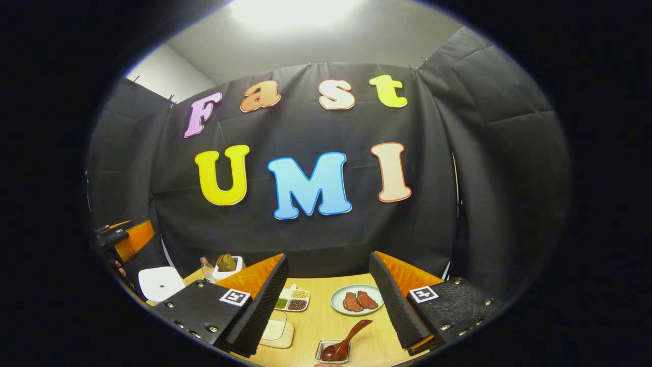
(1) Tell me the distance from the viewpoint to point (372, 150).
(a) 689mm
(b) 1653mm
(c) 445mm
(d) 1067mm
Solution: (a)
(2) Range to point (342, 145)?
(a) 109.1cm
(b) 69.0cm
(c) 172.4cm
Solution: (b)
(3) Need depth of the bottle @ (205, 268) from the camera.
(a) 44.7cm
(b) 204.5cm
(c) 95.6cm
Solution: (a)
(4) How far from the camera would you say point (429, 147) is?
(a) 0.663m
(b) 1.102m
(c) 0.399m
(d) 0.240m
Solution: (a)
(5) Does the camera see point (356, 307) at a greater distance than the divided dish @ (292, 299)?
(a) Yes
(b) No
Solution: (b)
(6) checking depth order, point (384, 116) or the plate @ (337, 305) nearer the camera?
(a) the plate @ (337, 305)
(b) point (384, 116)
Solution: (a)
